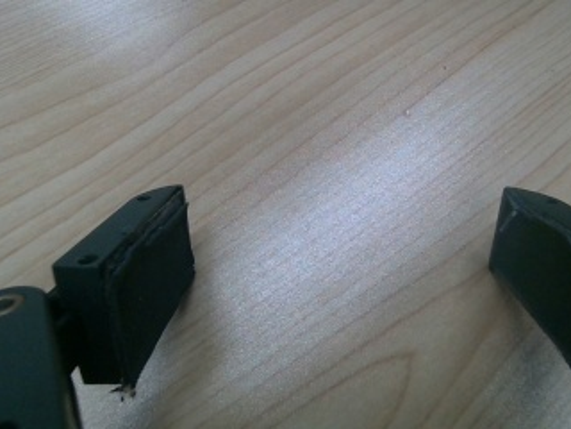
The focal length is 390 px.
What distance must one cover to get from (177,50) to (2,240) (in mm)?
80

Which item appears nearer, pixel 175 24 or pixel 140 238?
pixel 140 238

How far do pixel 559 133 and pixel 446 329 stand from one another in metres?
0.076

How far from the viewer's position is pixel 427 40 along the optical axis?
0.446 feet

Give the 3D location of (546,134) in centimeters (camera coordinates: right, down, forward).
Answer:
(8.4, -2.5, 11.7)

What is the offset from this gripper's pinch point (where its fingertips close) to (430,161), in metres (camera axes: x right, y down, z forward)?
(0.031, -0.011, 0.008)

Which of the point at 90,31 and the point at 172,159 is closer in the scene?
the point at 172,159

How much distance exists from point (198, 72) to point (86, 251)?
87 mm

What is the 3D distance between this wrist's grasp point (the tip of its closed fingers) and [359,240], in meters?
0.014

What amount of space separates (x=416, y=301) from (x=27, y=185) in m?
0.115

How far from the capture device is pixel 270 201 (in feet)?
0.368

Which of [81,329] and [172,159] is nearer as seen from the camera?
[81,329]

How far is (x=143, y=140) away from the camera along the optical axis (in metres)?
0.123

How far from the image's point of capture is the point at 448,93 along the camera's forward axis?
12.5 centimetres

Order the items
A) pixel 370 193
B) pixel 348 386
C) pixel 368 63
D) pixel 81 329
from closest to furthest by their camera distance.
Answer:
pixel 81 329, pixel 348 386, pixel 370 193, pixel 368 63

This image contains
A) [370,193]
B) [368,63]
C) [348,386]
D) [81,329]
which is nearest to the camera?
[81,329]

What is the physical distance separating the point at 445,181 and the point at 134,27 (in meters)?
0.121

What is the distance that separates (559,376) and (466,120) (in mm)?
77

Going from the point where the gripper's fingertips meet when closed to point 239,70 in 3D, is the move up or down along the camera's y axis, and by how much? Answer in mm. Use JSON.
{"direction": "up", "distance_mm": 44}

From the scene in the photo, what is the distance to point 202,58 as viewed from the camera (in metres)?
0.137

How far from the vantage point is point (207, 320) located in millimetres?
99

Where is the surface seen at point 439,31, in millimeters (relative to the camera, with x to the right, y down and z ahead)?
(57, -67, 137)

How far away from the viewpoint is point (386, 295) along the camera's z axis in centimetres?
9.9

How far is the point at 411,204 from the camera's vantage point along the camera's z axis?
10.9 centimetres

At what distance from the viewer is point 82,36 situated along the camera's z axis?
144 millimetres

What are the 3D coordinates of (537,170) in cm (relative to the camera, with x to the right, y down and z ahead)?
(7.7, -1.3, 11.1)

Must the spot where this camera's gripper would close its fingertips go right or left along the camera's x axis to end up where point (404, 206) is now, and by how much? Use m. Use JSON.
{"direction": "right", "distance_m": 0.020}
